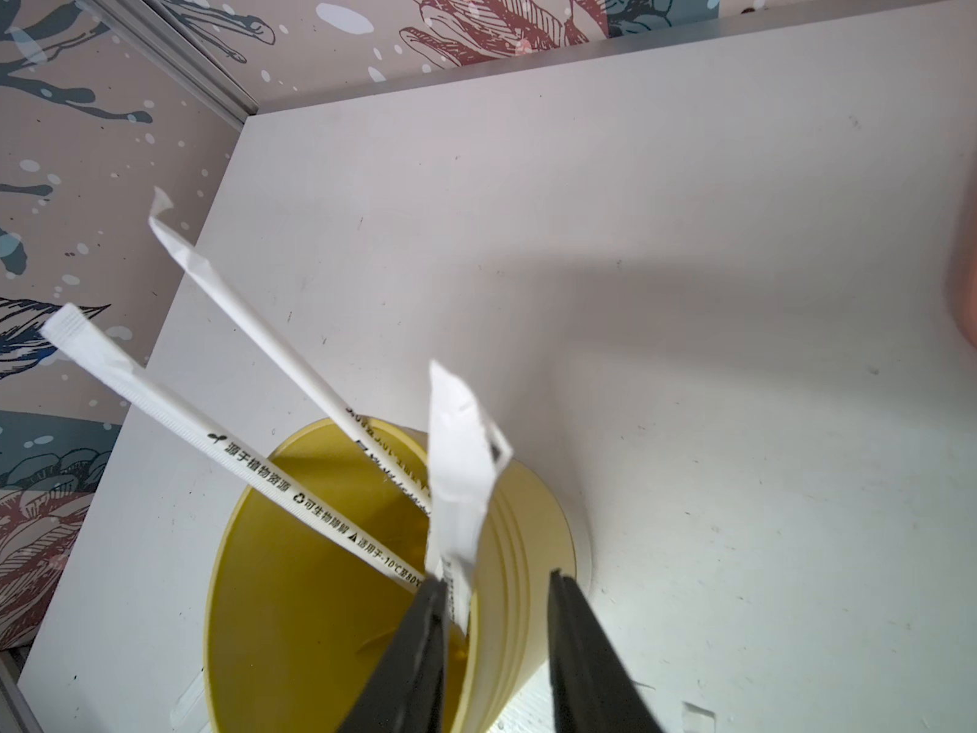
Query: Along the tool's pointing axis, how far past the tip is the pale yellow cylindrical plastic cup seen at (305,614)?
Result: 51 mm.
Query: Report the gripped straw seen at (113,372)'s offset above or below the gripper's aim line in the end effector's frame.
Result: 27 mm up.
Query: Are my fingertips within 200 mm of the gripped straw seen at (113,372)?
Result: Yes.
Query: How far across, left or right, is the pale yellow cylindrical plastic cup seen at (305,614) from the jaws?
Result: 82 mm to the left.
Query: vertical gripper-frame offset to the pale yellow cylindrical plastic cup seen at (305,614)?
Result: 83 mm down.
